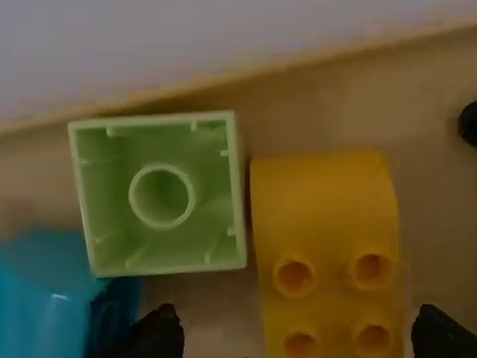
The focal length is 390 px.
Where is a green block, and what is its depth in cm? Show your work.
Location: (159, 182)
Opposite edges: (79, 200), (240, 188)
Size in the image = √((240 − 79)² + (200 − 188)²) = 161 px
Real size ≈ 3.2 cm
Depth = focal length × real size ÷ size in the image = 390 × 3.2 ÷ 161 = 7.8 cm
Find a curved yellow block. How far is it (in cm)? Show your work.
Location: (326, 232)
Opposite edges: (258, 274), (399, 262)
Size in the image = √((399 − 258)² + (274 − 262)²) = 142 px
Real size ≈ 3.1 cm
Depth = focal length × real size ÷ size in the image = 390 × 3.1 ÷ 142 = 8.5 cm
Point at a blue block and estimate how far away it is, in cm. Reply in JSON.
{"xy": [53, 315], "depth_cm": 7.5}
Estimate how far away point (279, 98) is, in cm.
9.8
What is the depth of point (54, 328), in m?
0.076
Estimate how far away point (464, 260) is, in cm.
10.8
